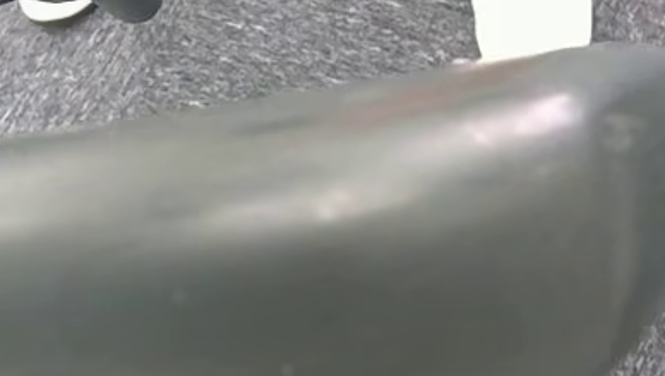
Distance, the spot at [427, 4] to the spot at [389, 11]?
[A] 2.0 cm [B] 3.6 cm

[B] 3.6 cm

What's the spatial distance between the spot at [335, 9] and the spot at [386, 57]?
[A] 4.3 cm [B] 7.4 cm

[B] 7.4 cm

What's the distance from my viewpoint to the spot at [386, 57]?
[A] 72.3 cm [B] 141.1 cm [C] 275.3 cm [D] 537.3 cm

[A] 72.3 cm

Need depth of the spot at [367, 2] from the camera.
[A] 14.6 cm [B] 74.4 cm [C] 43.2 cm [D] 25.1 cm

[B] 74.4 cm

Report the depth value at the spot at [335, 9].
[A] 111.9 cm [B] 74.7 cm [C] 251.3 cm [D] 167.7 cm

[B] 74.7 cm

Checking: how far is the spot at [427, 4] from my camera right now?
[A] 35.6 cm [B] 72.7 cm

[B] 72.7 cm

The spot at [221, 48] is how far from the camera?
[A] 76.5 cm [B] 45.8 cm [C] 127.9 cm

[A] 76.5 cm

From the camera's point of view, is the spot at [389, 11] more than 100 cm away?
[A] No [B] Yes

[A] No

